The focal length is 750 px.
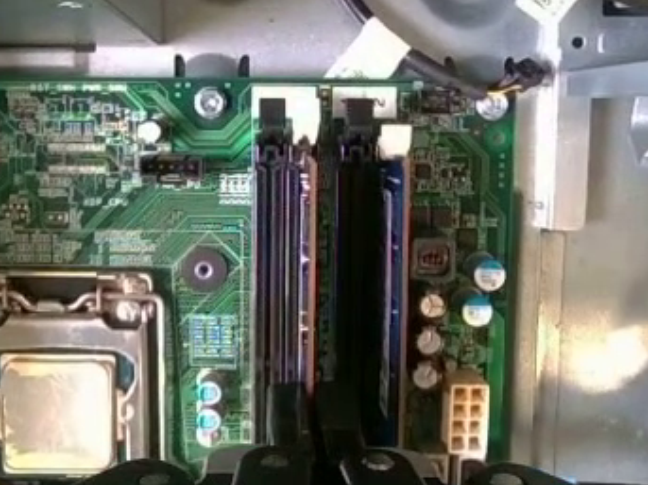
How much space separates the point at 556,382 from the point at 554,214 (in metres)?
0.052

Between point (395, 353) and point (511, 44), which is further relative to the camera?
point (511, 44)

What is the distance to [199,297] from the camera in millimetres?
195

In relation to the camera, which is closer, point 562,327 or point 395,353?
point 395,353

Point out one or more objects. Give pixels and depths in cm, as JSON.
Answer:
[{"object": "processor socket", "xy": [59, 401], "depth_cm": 19.2}]

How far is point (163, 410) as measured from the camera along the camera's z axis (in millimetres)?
197

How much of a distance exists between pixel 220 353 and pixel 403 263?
57mm

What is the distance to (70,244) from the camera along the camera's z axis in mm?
189

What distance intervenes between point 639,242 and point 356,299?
0.308 ft

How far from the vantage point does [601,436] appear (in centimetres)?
23.2

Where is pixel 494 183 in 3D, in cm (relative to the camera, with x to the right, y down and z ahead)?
(4.4, -1.6, 19.9)

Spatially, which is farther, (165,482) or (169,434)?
(169,434)

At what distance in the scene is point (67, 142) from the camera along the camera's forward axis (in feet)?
0.607

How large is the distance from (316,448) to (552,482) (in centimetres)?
4.0

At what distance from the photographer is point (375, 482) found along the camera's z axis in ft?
0.381

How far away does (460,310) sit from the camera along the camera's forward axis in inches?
7.77

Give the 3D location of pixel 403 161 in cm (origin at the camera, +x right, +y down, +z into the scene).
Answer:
(1.8, -1.9, 17.4)

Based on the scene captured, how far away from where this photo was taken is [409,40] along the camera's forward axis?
199mm
